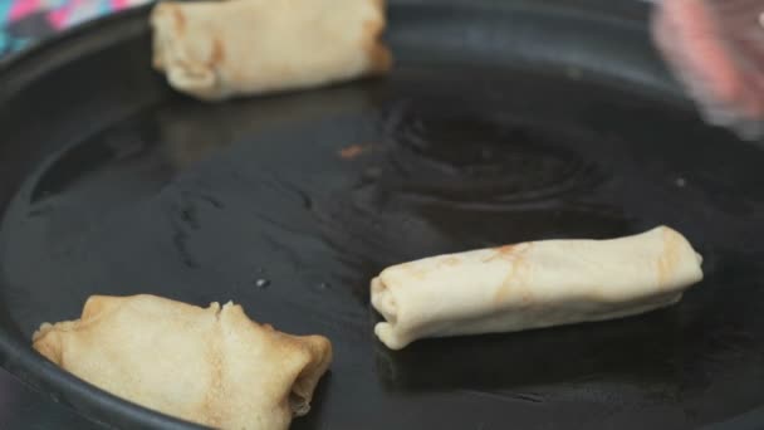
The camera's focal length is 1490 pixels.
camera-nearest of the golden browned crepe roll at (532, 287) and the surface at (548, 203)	the golden browned crepe roll at (532, 287)
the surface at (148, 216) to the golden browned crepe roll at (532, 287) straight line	160 millimeters
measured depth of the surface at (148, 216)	584 millimeters
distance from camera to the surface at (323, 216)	585 millimeters
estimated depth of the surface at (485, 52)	711 millimeters
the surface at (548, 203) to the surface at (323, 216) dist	90 millimeters
